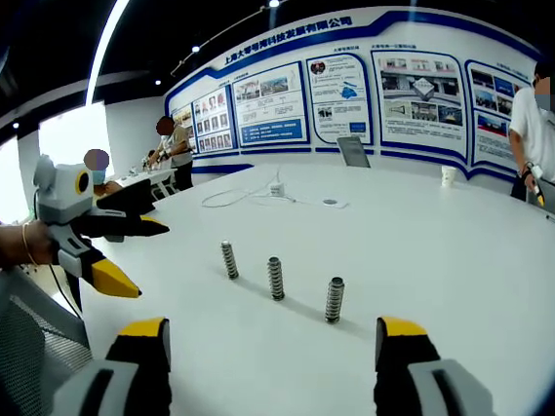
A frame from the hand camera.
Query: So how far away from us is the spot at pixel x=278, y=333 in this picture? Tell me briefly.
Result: 0.185 metres.
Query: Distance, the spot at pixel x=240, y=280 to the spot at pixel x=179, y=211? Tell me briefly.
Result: Roughly 0.432 metres.
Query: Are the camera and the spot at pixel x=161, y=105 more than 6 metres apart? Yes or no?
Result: No
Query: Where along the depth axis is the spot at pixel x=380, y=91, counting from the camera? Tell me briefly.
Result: 1.645 metres, roughly.
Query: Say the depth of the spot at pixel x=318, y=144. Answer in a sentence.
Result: It's about 2.316 metres away.
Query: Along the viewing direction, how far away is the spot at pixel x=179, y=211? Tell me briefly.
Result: Maybe 0.608 metres.
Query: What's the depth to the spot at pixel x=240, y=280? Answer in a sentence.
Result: It's 0.277 metres away.
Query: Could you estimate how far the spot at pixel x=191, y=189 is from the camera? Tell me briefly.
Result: Roughly 0.894 metres.
